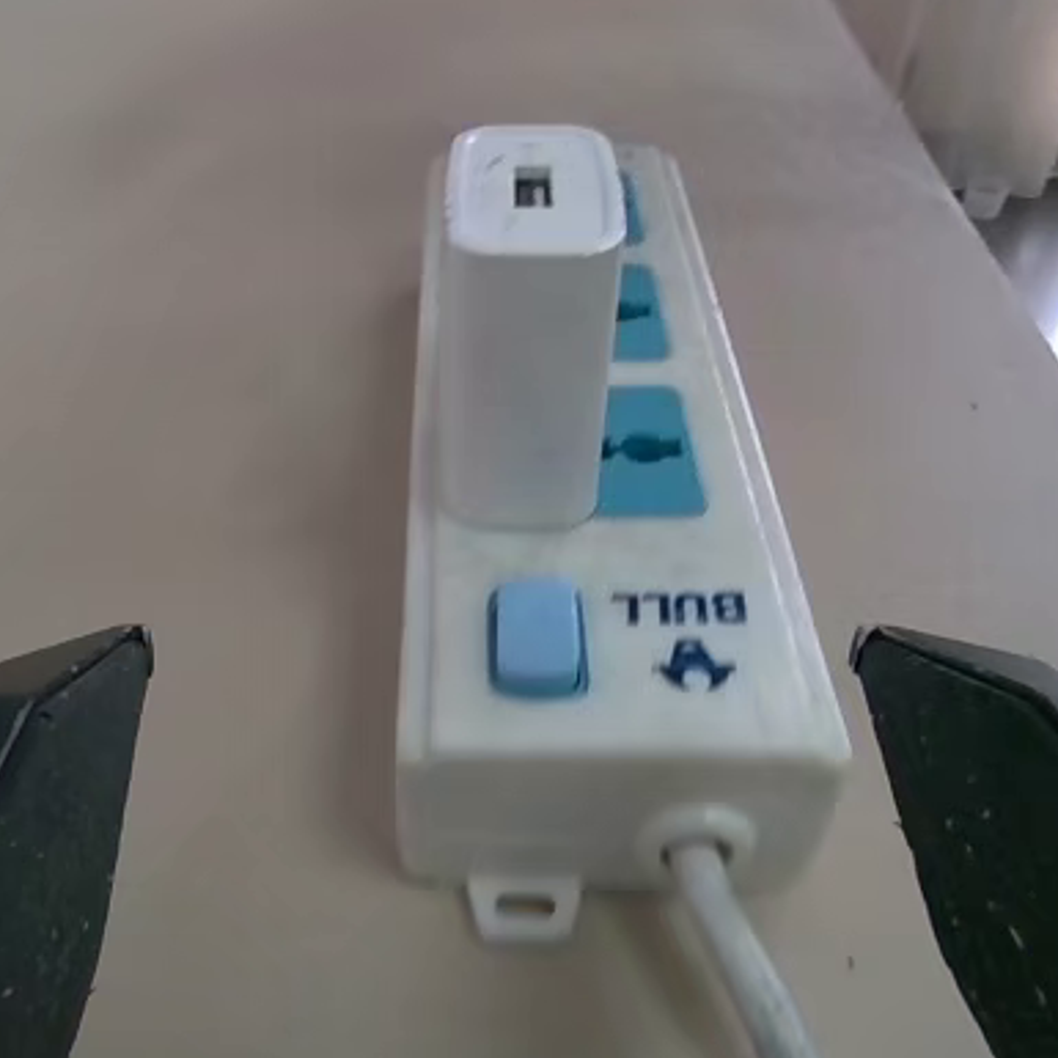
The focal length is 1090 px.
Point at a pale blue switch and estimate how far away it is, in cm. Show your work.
Pixel: (534, 611)
Edges: (490, 638), (583, 638)
Size in the image = 583 - 490 = 93 px
Actual size ≈ 1.2 cm
Depth = focal length × actual size / size in the image = 1090 × 1.2 / 93 = 14.1 cm
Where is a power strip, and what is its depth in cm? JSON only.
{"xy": [619, 699], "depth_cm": 13.4}
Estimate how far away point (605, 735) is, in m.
0.131
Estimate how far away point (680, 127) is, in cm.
31.9
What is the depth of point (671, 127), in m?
0.319
